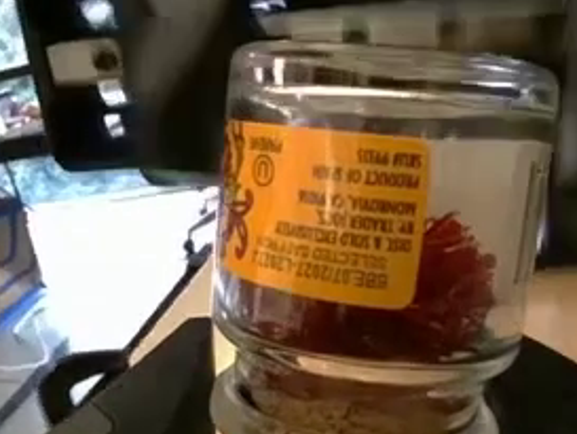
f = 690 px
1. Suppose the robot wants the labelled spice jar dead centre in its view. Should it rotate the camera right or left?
Right
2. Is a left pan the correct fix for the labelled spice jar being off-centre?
No
